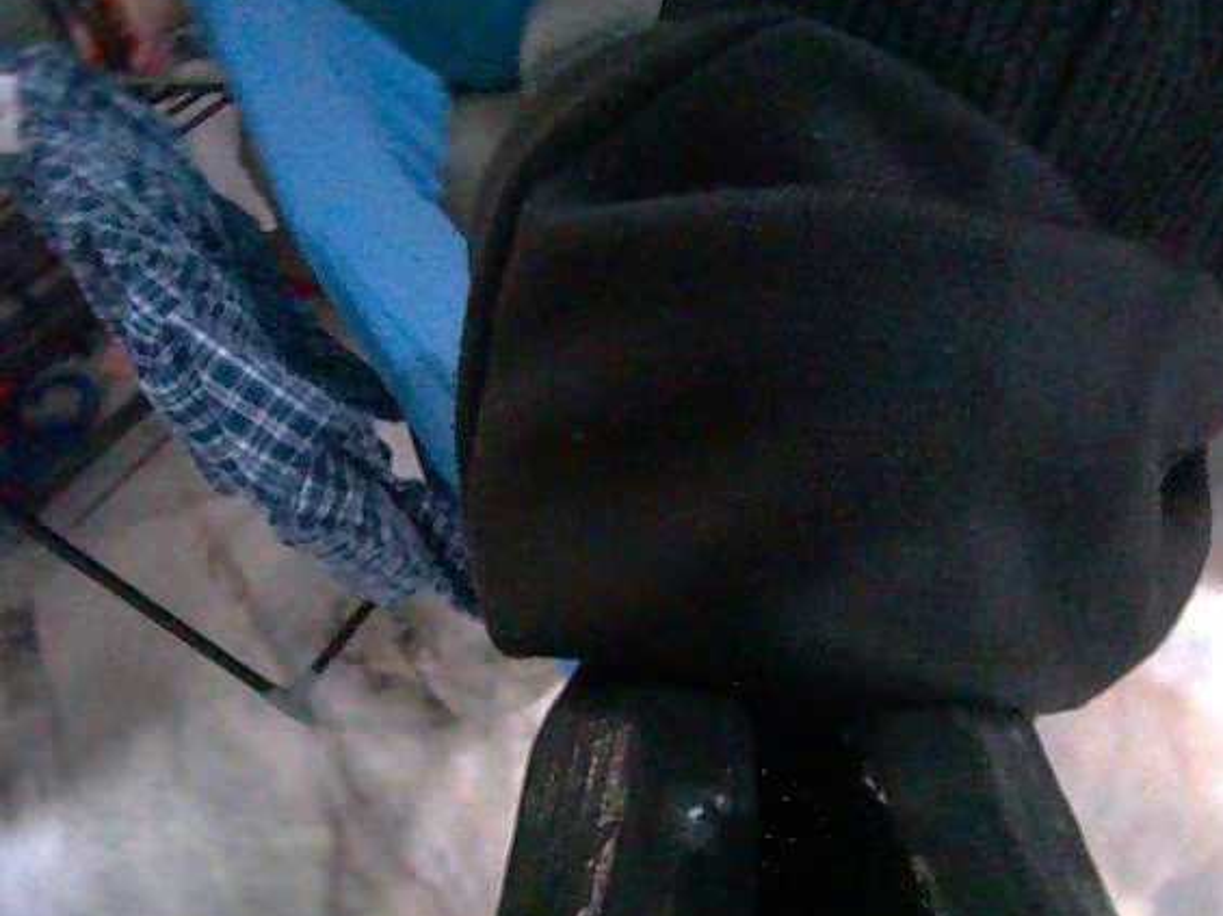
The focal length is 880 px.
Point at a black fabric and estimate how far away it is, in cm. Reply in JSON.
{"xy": [834, 421], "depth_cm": 6.1}
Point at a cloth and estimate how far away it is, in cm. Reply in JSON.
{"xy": [165, 258], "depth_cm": 38.7}
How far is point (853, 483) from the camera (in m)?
0.060
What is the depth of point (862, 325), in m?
0.061
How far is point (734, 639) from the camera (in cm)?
6.2
